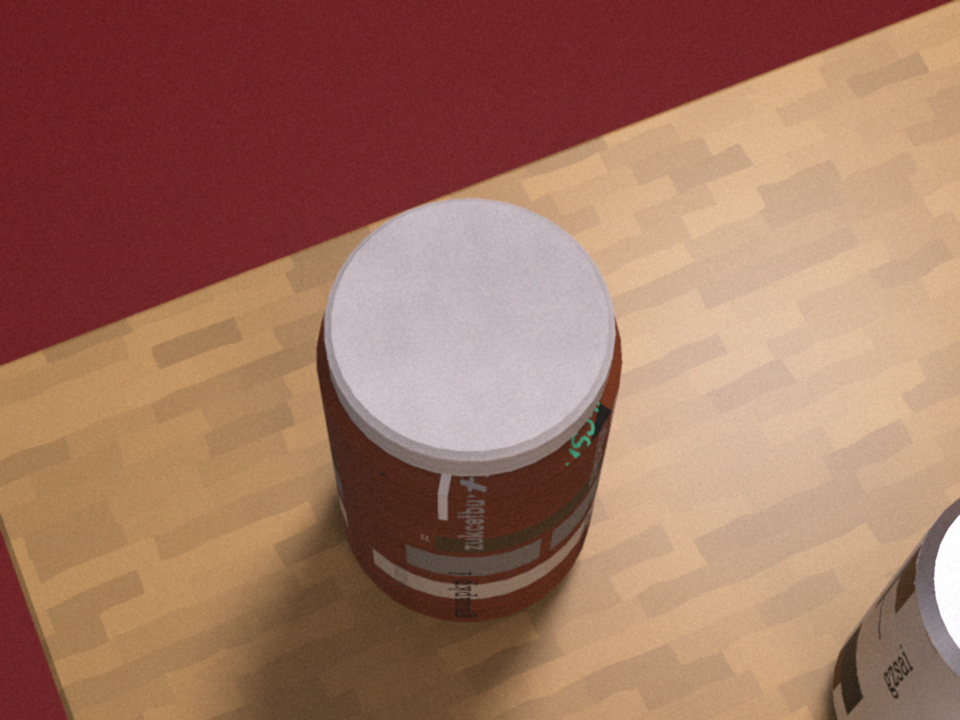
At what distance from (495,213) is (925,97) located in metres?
0.260

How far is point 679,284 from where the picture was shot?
0.639m

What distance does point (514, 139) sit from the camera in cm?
163.3

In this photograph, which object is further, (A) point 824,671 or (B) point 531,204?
(B) point 531,204

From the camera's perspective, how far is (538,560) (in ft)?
1.772

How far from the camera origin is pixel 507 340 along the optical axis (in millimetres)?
468

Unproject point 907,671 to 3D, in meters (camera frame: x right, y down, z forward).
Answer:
(0.119, 0.087, 0.490)

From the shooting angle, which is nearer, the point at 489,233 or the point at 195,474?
the point at 489,233

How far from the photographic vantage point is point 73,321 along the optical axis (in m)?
1.549

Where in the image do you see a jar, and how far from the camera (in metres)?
(468,404), 0.460 metres

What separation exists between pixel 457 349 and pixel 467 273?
0.075ft

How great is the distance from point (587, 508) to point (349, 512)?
7.4 centimetres

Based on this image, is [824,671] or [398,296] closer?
[398,296]

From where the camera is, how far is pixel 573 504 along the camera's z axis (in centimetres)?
51.5

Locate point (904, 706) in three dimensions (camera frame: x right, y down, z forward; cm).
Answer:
(12.2, 9.9, 50.5)

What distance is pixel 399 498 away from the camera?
485 millimetres

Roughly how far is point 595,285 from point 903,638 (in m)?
0.130

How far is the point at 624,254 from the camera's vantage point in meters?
0.644
